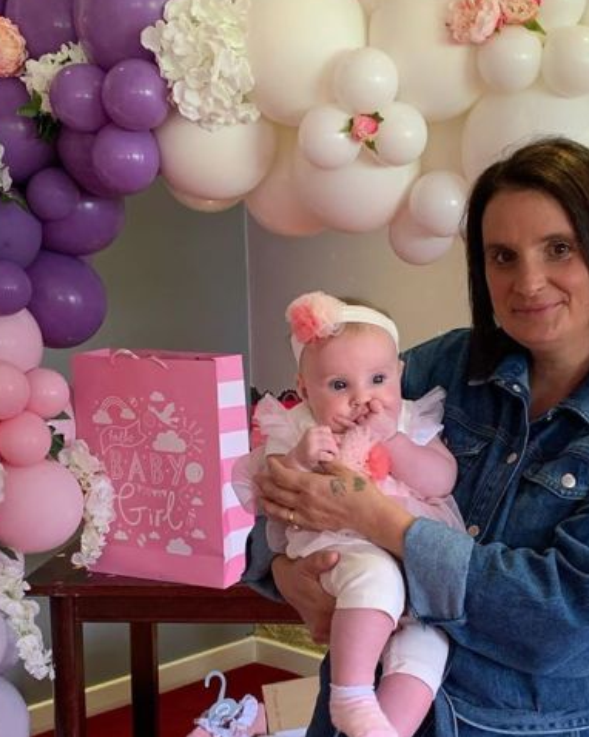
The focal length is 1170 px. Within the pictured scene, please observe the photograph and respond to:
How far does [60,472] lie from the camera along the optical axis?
2.22 m

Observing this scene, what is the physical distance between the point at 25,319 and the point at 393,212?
2.31ft

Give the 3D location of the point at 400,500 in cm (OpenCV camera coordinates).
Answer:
(12, 15, 131)

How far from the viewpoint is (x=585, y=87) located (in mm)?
1847

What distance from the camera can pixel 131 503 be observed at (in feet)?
8.32

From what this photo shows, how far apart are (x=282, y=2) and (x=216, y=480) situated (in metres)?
0.96

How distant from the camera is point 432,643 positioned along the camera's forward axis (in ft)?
4.06

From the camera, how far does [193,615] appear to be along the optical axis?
8.07 ft

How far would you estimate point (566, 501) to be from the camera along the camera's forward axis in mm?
1231

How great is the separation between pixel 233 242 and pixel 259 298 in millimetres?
204

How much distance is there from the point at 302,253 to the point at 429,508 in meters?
2.56

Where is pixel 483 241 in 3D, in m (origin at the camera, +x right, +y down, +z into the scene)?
(0.22, -0.15, 1.35)

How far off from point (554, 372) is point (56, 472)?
3.84 ft

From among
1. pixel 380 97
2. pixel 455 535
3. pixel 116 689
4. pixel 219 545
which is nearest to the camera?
pixel 455 535

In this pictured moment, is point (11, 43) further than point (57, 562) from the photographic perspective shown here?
No

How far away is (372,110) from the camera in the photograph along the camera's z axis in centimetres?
191

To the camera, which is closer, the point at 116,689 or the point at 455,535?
the point at 455,535

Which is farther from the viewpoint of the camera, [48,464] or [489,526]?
[48,464]

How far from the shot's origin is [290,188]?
6.82 feet

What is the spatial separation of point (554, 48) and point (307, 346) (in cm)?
74

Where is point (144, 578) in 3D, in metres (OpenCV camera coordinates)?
(-0.32, 0.46, 2.52)

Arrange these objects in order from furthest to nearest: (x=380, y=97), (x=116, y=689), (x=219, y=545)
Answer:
(x=116, y=689)
(x=219, y=545)
(x=380, y=97)

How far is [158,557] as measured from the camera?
98.9 inches
